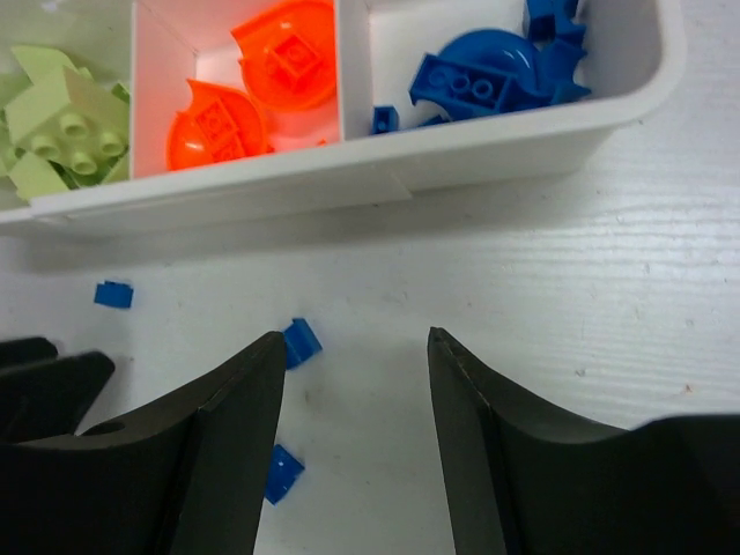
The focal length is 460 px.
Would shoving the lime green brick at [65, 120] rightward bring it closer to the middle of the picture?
yes

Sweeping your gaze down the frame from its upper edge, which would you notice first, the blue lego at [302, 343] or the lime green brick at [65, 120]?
the lime green brick

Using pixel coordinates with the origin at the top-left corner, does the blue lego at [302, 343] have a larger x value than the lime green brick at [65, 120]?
yes

